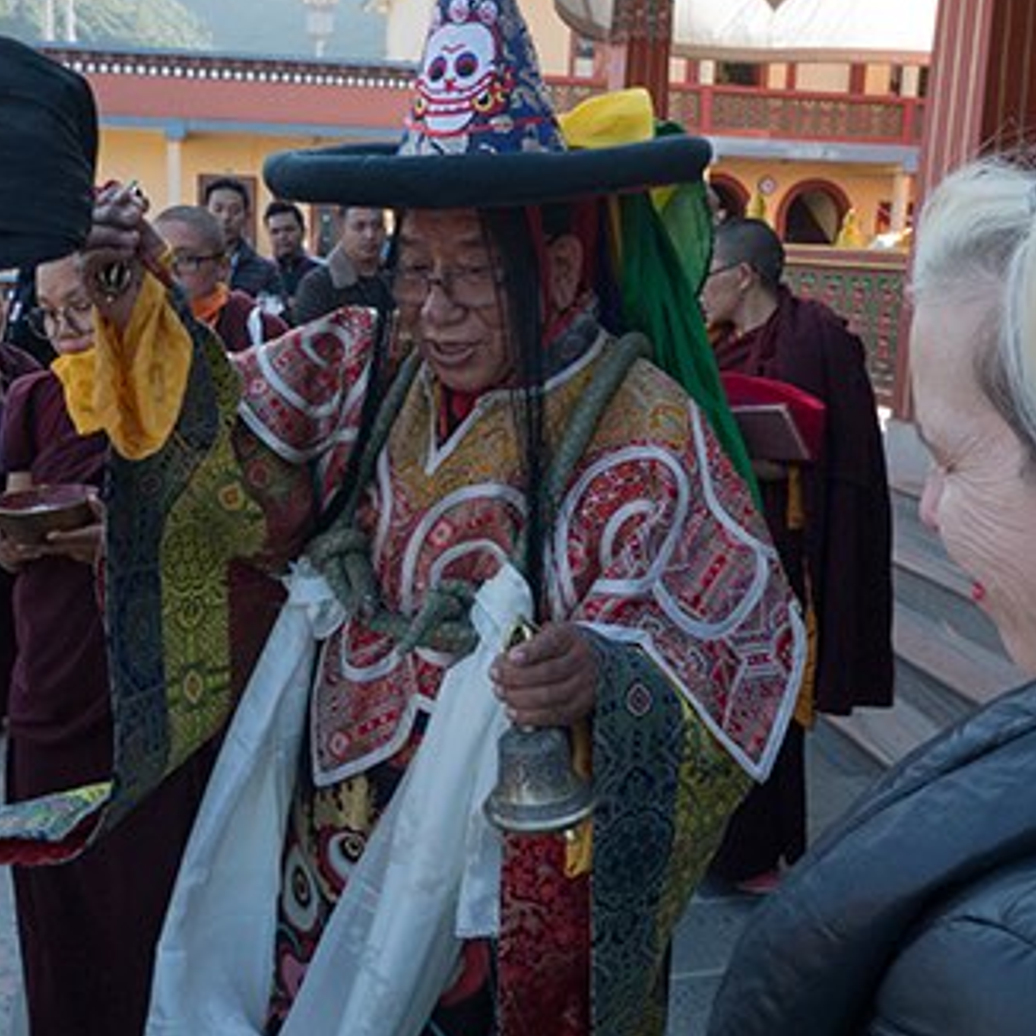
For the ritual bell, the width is 0.4 ft.
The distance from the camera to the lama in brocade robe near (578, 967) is 5.5 ft.
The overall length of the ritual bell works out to 0.7 ft.
